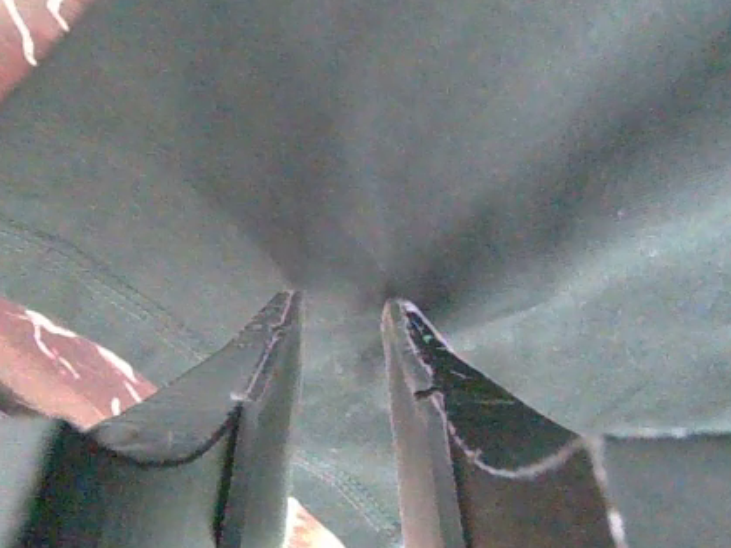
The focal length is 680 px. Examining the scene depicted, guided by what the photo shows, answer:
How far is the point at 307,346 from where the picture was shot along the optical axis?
0.567 feet

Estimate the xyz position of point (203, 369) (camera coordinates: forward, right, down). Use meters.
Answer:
(0.101, -0.024, 0.014)

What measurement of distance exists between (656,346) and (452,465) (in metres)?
0.097

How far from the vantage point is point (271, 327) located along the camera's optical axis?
122 millimetres

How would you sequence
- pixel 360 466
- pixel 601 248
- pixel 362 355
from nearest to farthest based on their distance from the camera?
1. pixel 601 248
2. pixel 362 355
3. pixel 360 466

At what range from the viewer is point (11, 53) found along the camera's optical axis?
0.142 metres

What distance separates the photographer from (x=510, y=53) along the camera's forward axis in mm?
114

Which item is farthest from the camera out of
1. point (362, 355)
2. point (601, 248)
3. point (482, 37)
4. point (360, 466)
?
point (360, 466)

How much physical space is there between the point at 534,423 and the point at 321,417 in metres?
0.113

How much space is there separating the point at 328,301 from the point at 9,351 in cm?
11.7

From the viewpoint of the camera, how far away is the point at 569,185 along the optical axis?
0.415 feet

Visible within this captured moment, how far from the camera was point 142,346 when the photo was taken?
195 mm

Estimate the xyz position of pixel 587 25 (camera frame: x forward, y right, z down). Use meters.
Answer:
(0.107, 0.036, -0.040)

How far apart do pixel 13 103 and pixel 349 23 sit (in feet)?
0.277

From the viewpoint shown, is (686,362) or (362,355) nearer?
(686,362)

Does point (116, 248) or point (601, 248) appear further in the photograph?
point (116, 248)

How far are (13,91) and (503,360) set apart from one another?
12.7 centimetres

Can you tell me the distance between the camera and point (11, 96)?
0.489ft

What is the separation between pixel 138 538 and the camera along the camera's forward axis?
0.161 ft

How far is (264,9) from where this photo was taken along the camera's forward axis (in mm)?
122

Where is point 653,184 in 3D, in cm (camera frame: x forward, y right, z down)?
(12.2, 5.2, -1.6)

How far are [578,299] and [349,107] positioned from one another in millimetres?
63

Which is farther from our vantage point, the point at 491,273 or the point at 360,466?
the point at 360,466
